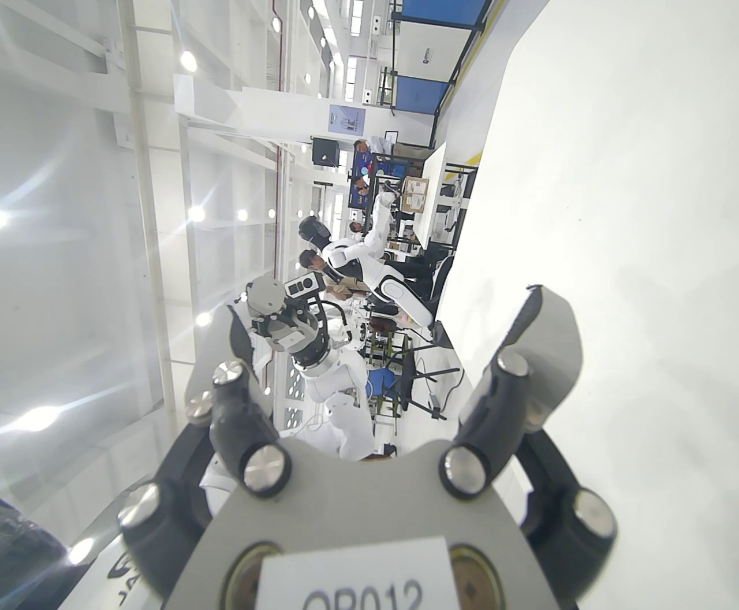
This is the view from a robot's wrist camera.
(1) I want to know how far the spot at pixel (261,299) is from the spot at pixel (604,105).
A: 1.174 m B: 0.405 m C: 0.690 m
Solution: B: 0.405 m
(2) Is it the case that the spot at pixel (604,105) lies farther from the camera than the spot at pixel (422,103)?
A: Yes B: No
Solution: B: No
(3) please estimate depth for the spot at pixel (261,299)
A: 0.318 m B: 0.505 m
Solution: A: 0.318 m
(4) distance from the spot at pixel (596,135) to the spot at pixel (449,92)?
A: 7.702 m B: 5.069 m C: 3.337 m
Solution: B: 5.069 m
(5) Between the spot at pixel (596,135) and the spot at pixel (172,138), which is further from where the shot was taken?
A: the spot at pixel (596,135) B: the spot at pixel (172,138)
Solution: B: the spot at pixel (172,138)
